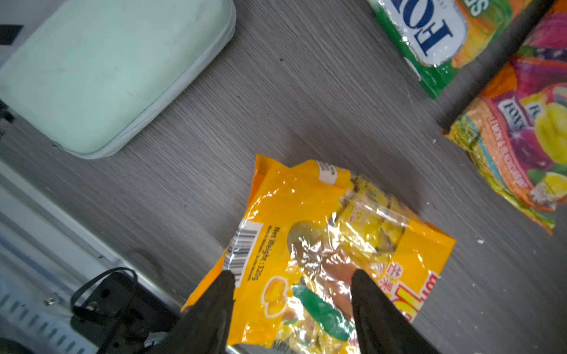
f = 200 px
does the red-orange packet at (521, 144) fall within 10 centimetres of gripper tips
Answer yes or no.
no

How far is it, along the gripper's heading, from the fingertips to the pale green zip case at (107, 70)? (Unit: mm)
Roughly 91 millimetres.

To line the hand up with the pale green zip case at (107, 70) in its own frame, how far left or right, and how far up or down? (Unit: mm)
To center the pale green zip case at (107, 70) on the tool axis, the gripper moves 127 millimetres left and 84 millimetres up.

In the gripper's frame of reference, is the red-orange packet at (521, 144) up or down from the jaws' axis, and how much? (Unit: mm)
The up/down move of the end effector in its own frame that lines it up with the red-orange packet at (521, 144) is 32 millimetres up.

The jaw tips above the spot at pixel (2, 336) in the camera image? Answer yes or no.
Yes.

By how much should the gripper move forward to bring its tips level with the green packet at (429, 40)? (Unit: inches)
4.6 inches forward.

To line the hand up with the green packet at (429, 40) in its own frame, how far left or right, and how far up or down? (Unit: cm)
To line the gripper up with the green packet at (429, 40) in its own frame, it should move 10.9 centimetres right and 10.3 centimetres up.

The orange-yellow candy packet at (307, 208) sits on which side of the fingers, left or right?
I'm going with right.

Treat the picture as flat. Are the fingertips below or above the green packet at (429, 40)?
In the picture, the fingertips are below the green packet at (429, 40).

